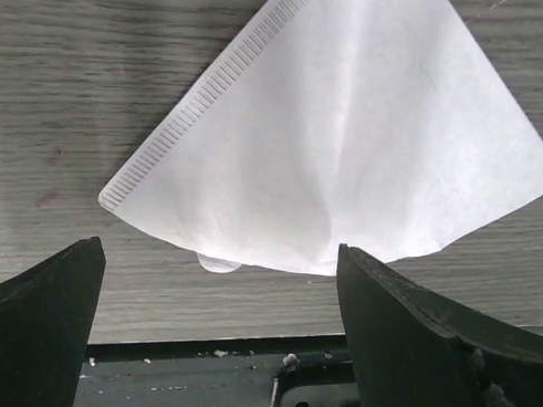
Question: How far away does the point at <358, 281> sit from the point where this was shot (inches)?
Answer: 5.0

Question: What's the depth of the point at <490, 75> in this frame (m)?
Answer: 0.154

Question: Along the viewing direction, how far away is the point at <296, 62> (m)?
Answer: 0.139

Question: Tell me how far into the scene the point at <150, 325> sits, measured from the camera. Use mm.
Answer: 186

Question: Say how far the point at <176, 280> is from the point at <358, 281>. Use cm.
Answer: 7.6

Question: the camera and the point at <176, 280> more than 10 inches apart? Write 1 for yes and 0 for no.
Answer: 0

